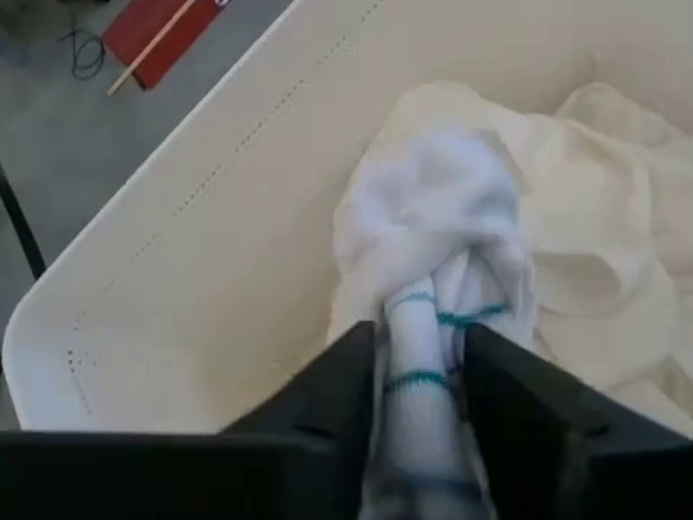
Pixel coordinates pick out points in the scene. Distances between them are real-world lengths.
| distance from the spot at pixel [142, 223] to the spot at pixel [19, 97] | 2531 mm |
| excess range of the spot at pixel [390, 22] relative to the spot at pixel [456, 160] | 86 mm |
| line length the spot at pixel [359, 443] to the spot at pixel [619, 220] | 175 mm |
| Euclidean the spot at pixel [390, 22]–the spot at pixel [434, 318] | 160 mm |
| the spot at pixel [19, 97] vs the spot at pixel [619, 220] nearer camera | the spot at pixel [619, 220] |
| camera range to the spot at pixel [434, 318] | 102 mm |
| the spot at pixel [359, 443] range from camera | 81 mm |
